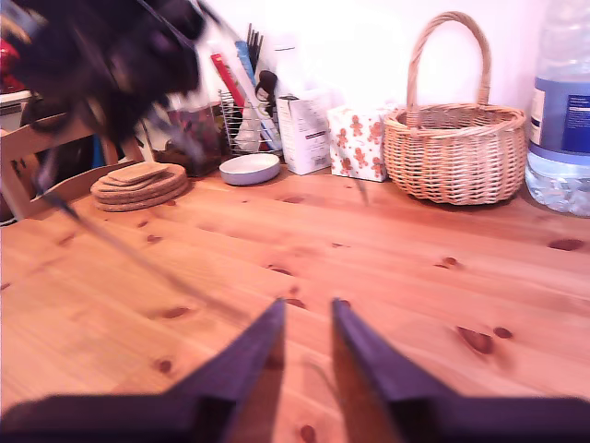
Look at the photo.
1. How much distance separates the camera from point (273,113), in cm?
89.7
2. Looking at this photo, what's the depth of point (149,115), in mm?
292
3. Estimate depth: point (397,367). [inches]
3.5
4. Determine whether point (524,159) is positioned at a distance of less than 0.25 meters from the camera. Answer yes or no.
No
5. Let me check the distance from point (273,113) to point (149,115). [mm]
628
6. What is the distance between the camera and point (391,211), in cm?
64.5
